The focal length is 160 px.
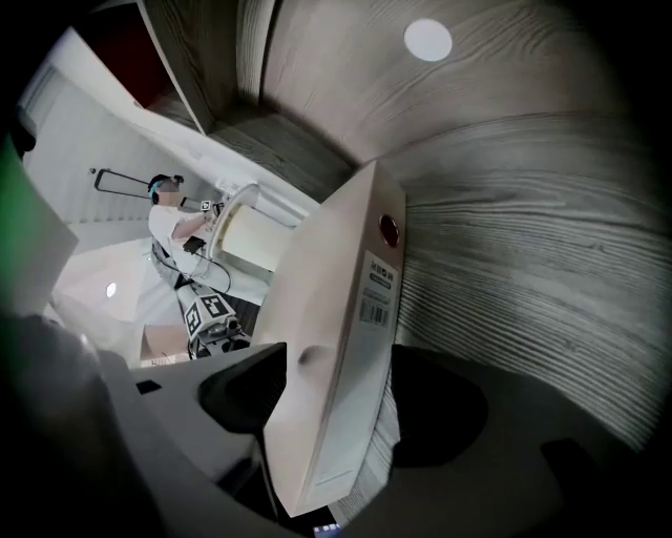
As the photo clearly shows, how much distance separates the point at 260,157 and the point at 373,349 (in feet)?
1.300

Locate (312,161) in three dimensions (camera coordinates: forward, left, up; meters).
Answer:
(0.329, 0.062, 0.246)

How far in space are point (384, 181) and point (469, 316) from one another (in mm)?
128

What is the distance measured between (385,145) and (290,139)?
21.1 centimetres

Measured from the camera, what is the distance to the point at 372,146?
0.899 feet

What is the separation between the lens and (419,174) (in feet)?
0.565

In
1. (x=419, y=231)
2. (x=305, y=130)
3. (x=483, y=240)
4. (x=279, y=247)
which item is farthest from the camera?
(x=279, y=247)

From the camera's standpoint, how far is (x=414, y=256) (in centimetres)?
13.8

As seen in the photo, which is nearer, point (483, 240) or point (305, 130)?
point (483, 240)

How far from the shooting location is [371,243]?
116 millimetres

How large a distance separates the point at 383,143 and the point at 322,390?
1.188 feet

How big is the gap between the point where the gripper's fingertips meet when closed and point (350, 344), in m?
0.026

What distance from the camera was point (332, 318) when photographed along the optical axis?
0.311 feet

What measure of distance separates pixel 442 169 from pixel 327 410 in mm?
236

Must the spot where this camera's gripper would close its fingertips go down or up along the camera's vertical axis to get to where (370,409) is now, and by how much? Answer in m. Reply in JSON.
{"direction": "down", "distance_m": 0.044}

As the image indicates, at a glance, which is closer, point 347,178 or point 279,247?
point 347,178

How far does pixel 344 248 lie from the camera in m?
0.116

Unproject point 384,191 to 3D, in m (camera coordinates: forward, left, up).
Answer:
(0.131, -0.041, 0.067)

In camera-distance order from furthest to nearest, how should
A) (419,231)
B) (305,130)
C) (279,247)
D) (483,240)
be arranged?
(279,247) → (305,130) → (419,231) → (483,240)

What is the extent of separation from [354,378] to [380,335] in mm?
32

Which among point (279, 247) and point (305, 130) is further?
point (279, 247)

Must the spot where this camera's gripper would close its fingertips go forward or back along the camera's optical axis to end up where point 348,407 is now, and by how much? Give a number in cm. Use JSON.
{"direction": "back", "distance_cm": 3.0}

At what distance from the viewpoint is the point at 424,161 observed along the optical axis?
0.565 feet

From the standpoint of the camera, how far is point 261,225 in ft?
2.568

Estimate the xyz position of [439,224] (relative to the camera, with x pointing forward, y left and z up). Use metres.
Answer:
(0.128, -0.091, 0.039)

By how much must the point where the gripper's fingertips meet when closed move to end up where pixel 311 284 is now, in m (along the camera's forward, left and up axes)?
(0.017, 0.015, 0.039)

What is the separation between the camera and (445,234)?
0.391 ft
